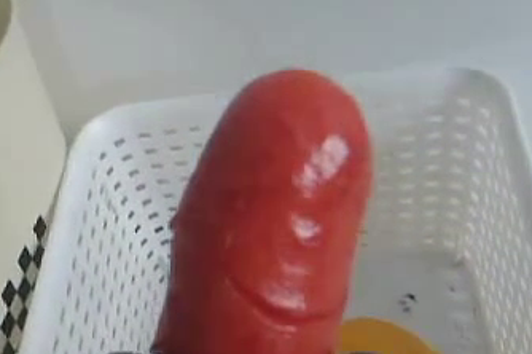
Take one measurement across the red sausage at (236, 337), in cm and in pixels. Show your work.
Physical size ≈ 2.5 cm
Opposite edges: (157, 331), (337, 345)
Size in the image = √((337 - 157)² + (345 - 331)²) = 181 px
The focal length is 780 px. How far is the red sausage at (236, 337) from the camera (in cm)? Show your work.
Distance = focal length × physical size / size in the image = 780 × 2.5 / 181 = 10.8 cm
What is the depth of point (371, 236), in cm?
31.5
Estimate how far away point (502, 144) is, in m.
0.245
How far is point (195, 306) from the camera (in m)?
0.103
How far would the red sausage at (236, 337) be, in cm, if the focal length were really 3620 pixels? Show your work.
Distance = focal length × physical size / size in the image = 3620 × 2.5 / 181 = 50.0 cm
